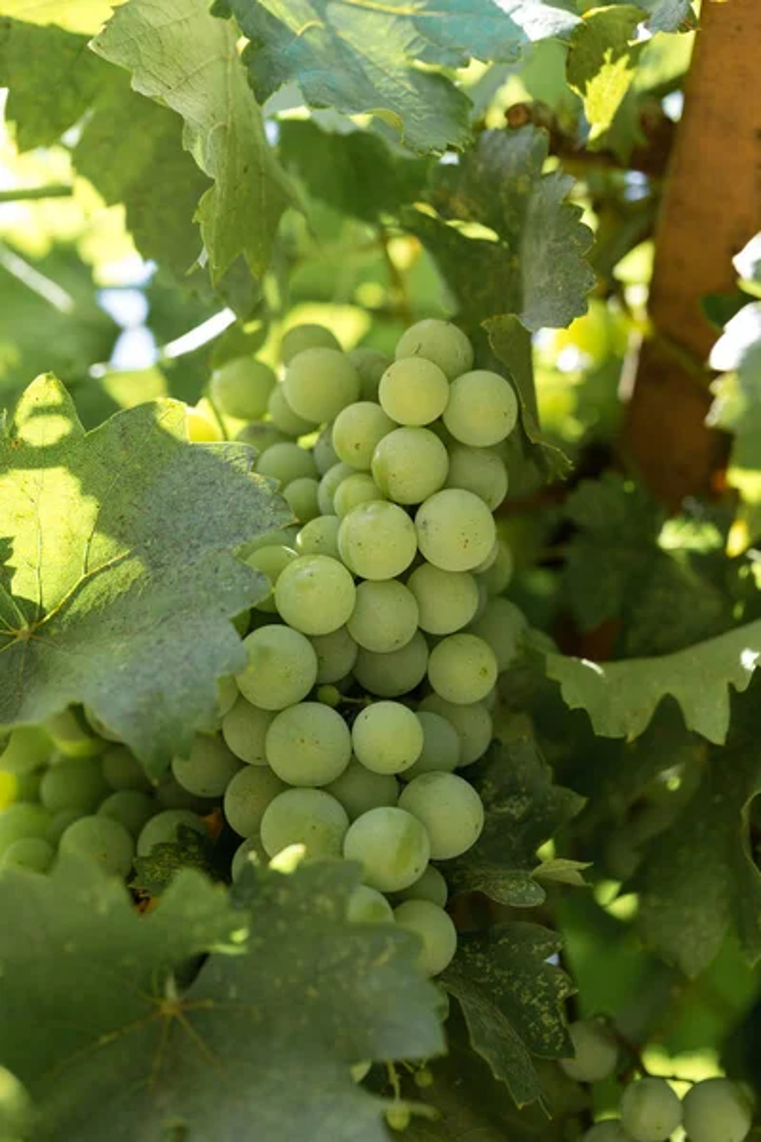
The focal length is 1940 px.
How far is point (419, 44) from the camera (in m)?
0.387
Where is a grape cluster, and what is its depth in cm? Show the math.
Location: (373, 611)
Endpoints: (362, 914), (379, 354)
Size in the image = sqrt((379 - 362)^2 + (914 - 354)^2) = 560 px
True size ≈ 10.6 cm
Depth = focal length * true size / size in the image = 1940 * 10.6 / 560 = 36.7 cm
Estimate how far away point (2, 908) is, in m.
0.320
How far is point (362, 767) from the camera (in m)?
0.359
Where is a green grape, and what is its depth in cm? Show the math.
Location: (305, 823)
Endpoints: (261, 823), (347, 825)
Size in the image = sqrt((347 - 261)^2 + (825 - 823)^2) = 86 px
True size ≈ 1.5 cm
Depth = focal length * true size / size in the image = 1940 * 1.5 / 86 = 33.8 cm
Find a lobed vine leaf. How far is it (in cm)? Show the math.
Location: (514, 233)
Endpoints: (472, 147), (552, 326)
Size in the image = sqrt((552 - 472)^2 + (326 - 147)^2) = 196 px
True size ≈ 4.1 cm
Depth = focal length * true size / size in the image = 1940 * 4.1 / 196 = 40.6 cm
